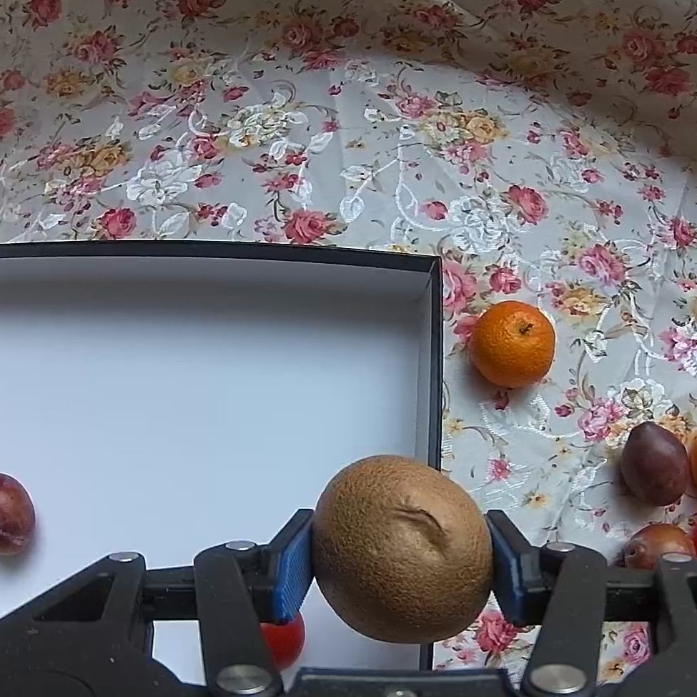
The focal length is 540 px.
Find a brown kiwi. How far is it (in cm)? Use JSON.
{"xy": [399, 542], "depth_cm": 11.1}
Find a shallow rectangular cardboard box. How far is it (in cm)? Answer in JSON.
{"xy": [169, 397], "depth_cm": 23.7}
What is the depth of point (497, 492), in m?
0.246
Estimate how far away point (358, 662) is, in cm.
21.6
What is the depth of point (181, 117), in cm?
29.0
